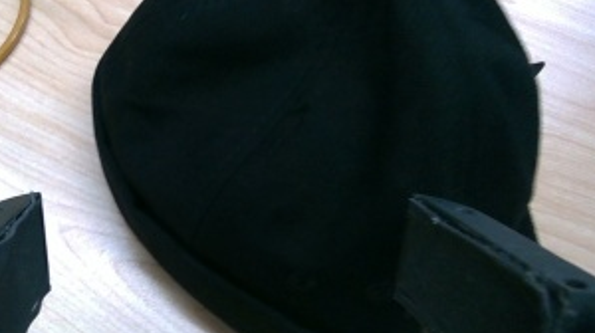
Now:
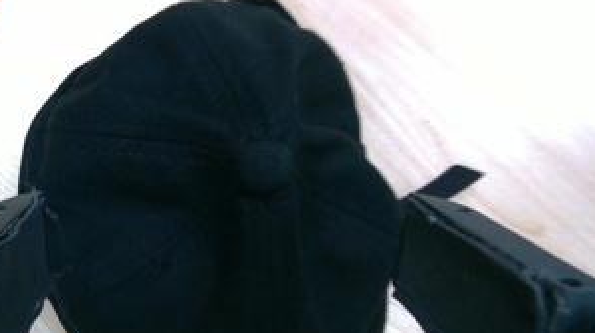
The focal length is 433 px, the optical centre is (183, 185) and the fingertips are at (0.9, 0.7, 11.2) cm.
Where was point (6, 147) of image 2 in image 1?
[63, 128]
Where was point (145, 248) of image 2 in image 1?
[273, 107]
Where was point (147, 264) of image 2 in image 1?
[282, 118]
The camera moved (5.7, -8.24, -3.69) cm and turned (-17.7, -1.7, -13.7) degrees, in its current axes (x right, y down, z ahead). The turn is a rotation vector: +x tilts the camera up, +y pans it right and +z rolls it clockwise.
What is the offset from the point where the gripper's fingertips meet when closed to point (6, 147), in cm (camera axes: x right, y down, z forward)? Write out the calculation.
Same point in image 1: (63, 128)
Lens distortion: small
With the camera's turn undone = (63, 128) rotated by (17.7, 1.7, 13.7) degrees = (100, -46)
Parallax in y = -46 - 147 = -193 px
Pixels from centre = -46 - 185 = -231 px
Depth = (focal length · move down - pixels from centre · move ahead) / parallax = (433 · (-8.24) - (-231) · (-3.69)) / (-193) = (-3567.92 - 852.39) / (-193) = -4420.31 / (-193) = 22.9 cm
Right of the camera = (x - centre x) · depth / focal length = (6 - 183) · 22.9 / 433 = -9.4 cm
Down from the camera = (y - centre y) · depth / focal length = (147 - 185) · 22.9 / 433 = -2.0 cm
Offset = (right, down, depth) - fingertips = (-9.4, -2.0, 22.9) - (0.9, 0.7, 11.2) = (-10.3, -2.7, 11.7) cm
Would the fingertips close on that exact spot? no
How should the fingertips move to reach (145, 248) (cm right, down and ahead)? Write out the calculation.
Same point in image 1: (273, 107)
Lens distortion: small
With the camera's turn undone = (273, 107) rotated by (17.7, 1.7, 13.7) degrees = (332, -15)
Parallax in y = -15 - 248 = -263 px
Pixels from centre = -15 - 185 = -200 px
Depth = (focal length · move down - pixels from centre · move ahead) / parallax = (433 · (-8.24) - (-200) · (-3.69)) / (-263) = (-3567.92 - 738) / (-263) = -4305.92 / (-263) = 16.4 cm
Right of the camera = (x - centre x) · depth / focal length = (145 - 183) · 16.4 / 433 = -1.4 cm
Down from the camera = (y - centre y) · depth / focal length = (248 - 185) · 16.4 / 433 = 2.4 cm
Offset = (right, down, depth) - fingertips = (-1.4, 2.4, 16.4) - (0.9, 0.7, 11.2) = (-2.3, 1.7, 5.2) cm
Would the fingertips close on that exact spot? no
